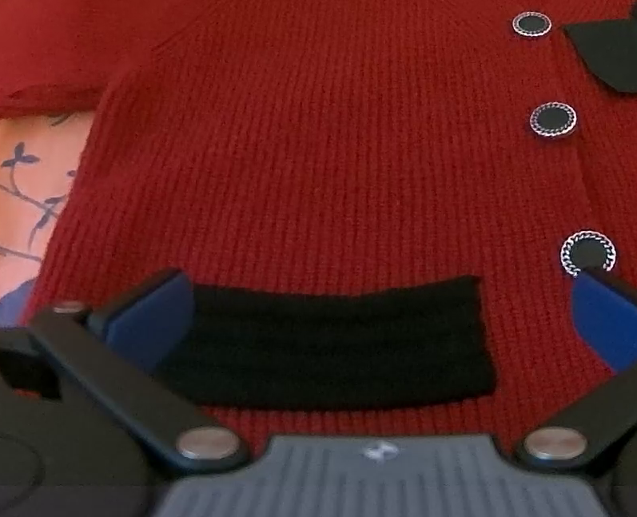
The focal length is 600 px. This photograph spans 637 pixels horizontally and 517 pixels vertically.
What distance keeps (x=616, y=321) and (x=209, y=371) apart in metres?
0.138

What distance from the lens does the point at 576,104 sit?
0.262 meters

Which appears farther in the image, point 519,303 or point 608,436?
point 519,303

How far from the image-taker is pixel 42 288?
21.1 cm

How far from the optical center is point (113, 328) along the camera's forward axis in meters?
0.105

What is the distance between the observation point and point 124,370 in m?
0.083

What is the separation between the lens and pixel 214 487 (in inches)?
2.35

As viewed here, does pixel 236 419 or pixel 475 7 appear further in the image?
pixel 475 7

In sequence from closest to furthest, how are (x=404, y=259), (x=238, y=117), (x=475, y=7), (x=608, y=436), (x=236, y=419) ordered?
(x=608, y=436), (x=236, y=419), (x=404, y=259), (x=238, y=117), (x=475, y=7)

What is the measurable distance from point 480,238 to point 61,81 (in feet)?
0.733

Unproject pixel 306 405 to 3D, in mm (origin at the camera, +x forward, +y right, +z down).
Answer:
(200, -5, 51)

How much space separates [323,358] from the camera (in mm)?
207

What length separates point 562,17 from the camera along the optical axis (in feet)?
0.985

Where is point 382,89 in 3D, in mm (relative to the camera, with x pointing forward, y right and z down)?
(274, 30, -81)

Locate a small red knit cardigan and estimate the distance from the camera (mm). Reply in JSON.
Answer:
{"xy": [340, 131], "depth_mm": 263}

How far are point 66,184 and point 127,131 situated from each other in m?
0.039

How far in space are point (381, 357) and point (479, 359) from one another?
34mm

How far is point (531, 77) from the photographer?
0.274 m
